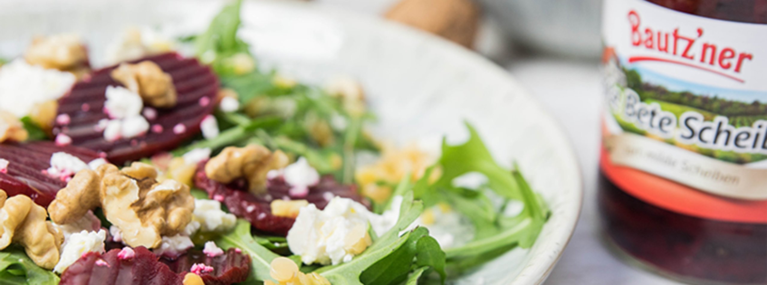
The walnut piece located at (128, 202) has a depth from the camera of 24.5 centimeters.
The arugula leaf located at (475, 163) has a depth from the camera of 31.2 centimeters.
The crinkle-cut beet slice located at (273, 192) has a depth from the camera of 28.6 centimeters.
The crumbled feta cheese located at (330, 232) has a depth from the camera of 25.8 centimeters.
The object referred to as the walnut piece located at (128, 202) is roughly 3.3 centimeters long.
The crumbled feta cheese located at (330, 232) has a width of 2.1 centimeters.
